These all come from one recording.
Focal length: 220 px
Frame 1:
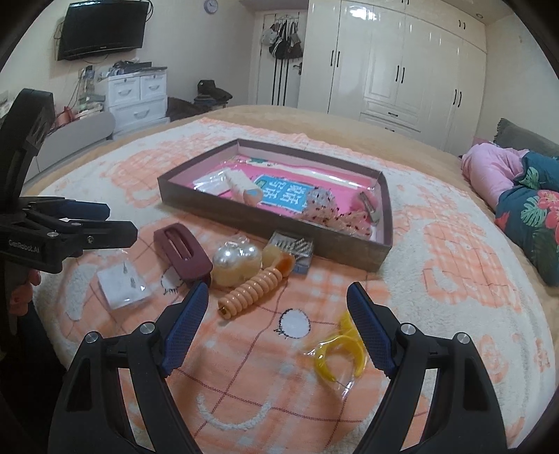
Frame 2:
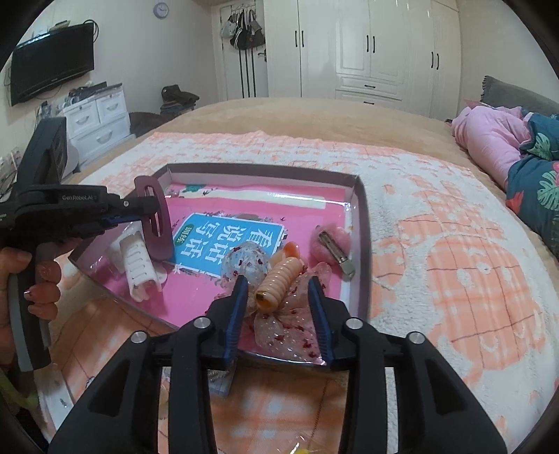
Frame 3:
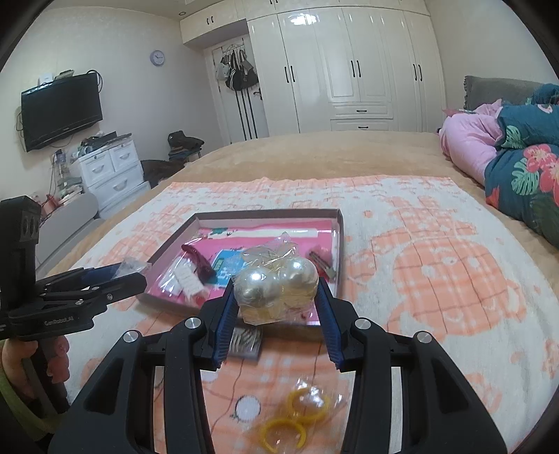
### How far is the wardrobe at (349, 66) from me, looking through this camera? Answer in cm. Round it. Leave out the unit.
187

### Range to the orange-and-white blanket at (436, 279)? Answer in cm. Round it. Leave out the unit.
23

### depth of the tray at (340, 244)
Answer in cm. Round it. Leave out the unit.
29

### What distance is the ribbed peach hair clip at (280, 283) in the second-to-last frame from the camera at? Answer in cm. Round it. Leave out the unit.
14

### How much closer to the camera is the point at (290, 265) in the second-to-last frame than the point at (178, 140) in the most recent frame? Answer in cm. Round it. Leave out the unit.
200

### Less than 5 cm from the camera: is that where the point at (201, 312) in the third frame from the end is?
No

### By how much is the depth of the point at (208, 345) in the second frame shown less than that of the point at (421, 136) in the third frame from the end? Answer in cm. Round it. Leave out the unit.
195

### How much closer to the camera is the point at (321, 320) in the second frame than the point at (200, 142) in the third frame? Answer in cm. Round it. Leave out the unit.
218

